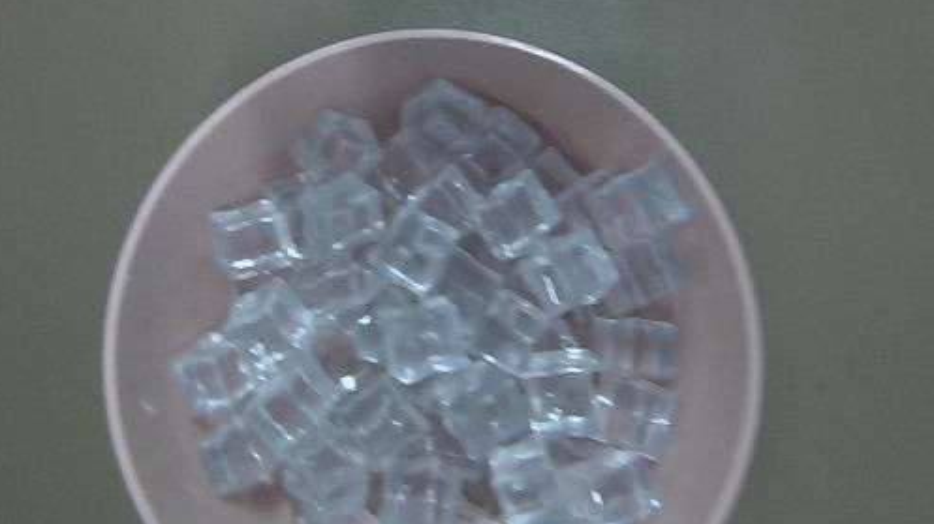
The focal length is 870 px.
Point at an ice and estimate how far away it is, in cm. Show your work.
Position in the image: (252, 237)
Opposite edges: (214, 249), (290, 229)
Apparent size = sqrt((290 - 214)^2 + (249 - 229)^2) = 79 px
Physical size ≈ 2.7 cm
Depth = focal length * physical size / apparent size = 870 * 2.7 / 79 = 29.7 cm
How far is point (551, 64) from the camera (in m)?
0.286
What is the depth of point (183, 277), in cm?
29.8
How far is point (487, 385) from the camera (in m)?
0.297
